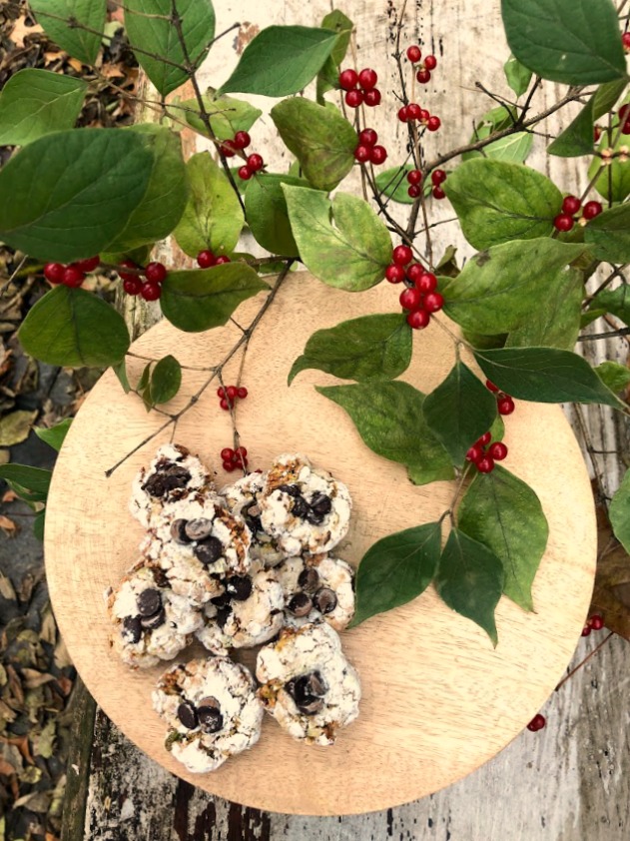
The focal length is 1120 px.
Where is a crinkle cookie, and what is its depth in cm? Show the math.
Position in the image: (309, 683)
Opposite edges: (290, 628), (329, 744)
Apparent size = sqrt((329 - 290)**2 + (744 - 628)**2) = 122 px
Actual size ~ 6.5 cm
Depth = focal length * actual size / apparent size = 1120 * 6.5 / 122 = 59.7 cm
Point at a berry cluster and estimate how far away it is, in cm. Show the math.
Position in the image: (70, 272)
Opposite edges: (45, 277), (99, 263)
Apparent size = sqrt((99 - 45)**2 + (277 - 263)**2) = 56 px
Actual size ~ 2.6 cm
Depth = focal length * actual size / apparent size = 1120 * 2.6 / 56 = 52.0 cm
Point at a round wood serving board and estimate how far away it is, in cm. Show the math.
Position in the image: (389, 652)
Opposite edges: (90, 397), (533, 712)
Apparent size = sqrt((533 - 90)**2 + (712 - 397)**2) = 544 px
Actual size ~ 31.1 cm
Depth = focal length * actual size / apparent size = 1120 * 31.1 / 544 = 64.0 cm
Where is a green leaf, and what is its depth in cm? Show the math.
Position in the image: (544, 376)
Opposite edges: (475, 358), (620, 404)
Apparent size = sqrt((620 - 475)**2 + (404 - 358)**2) = 152 px
Actual size ~ 6.9 cm
Depth = focal length * actual size / apparent size = 1120 * 6.9 / 152 = 50.8 cm
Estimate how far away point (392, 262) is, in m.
0.554
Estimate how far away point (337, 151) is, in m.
0.576
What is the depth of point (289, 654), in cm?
59.6
